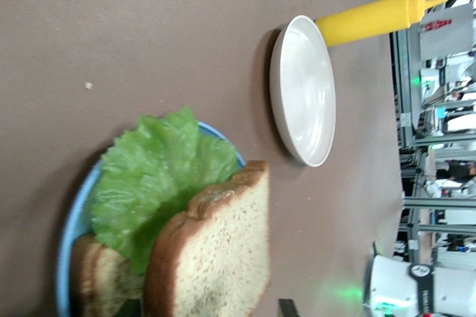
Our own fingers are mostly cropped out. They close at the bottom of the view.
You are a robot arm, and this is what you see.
remaining gripper advance to the blue plate at 78,222? Use inches. Roughly is fine.
about 1 inch

Could you work out how far sideways the hand must move to line up with the blue plate at 78,222? Use inches. Roughly is fine.
3 inches to the left

what is distance of the slice at 207,274 to the camera
Use inches. Roughly is fine.
about 7 inches

